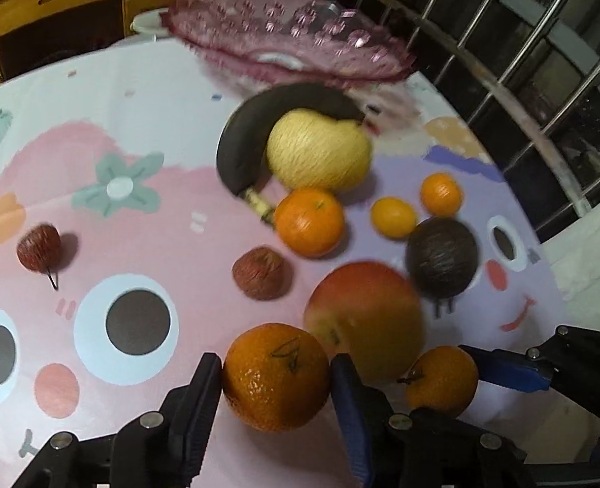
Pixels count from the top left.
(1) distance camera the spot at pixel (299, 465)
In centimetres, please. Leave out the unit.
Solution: 14.7
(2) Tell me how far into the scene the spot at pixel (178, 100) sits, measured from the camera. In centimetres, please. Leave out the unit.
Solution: 26.5
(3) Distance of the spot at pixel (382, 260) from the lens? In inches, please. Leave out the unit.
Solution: 9.0
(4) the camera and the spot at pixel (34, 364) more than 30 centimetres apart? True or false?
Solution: False.
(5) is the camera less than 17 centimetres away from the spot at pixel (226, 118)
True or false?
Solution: False.
